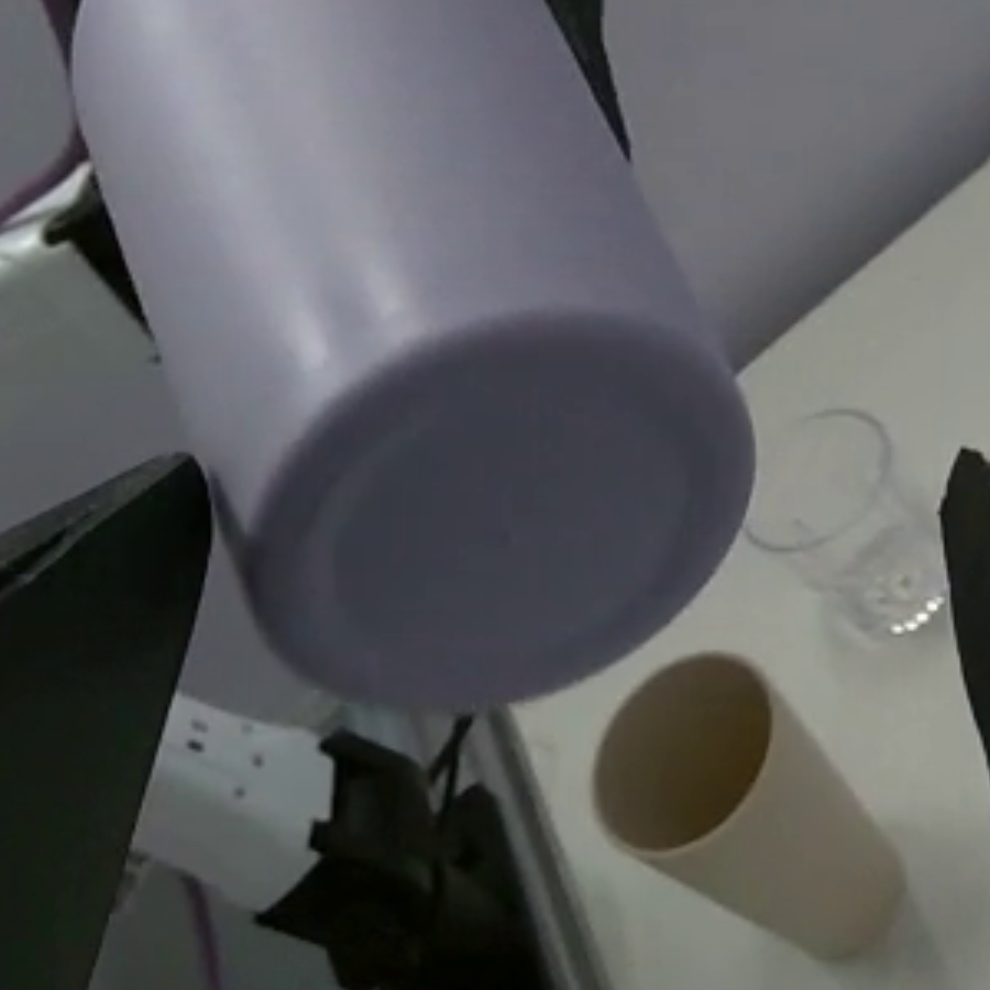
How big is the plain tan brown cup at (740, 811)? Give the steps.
True size ≈ 14.5 cm
Edges: (627, 698), (872, 943)
Size in pixels = √((872 - 627)² + (943 - 698)²) = 346 px
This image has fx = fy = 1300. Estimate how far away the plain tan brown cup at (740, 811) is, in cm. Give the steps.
Distance = focal length · true size / size in pixels = 1300 · 14.5 / 346 = 54.5 cm
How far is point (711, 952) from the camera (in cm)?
58.5
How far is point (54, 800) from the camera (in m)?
0.11
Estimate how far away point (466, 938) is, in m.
0.61
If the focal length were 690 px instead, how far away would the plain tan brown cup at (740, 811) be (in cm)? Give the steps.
Distance = focal length · true size / size in pixels = 690 · 14.5 / 346 = 28.9 cm
